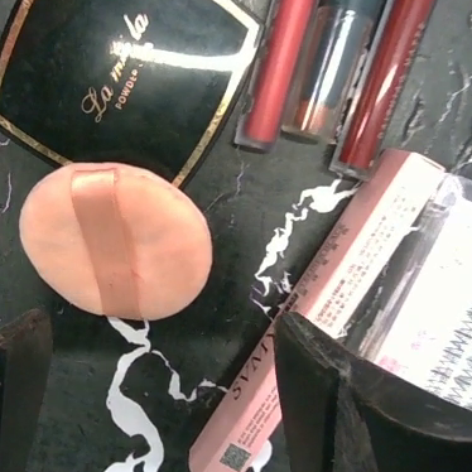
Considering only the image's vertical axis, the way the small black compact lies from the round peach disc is up.
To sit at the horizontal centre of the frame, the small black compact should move right.
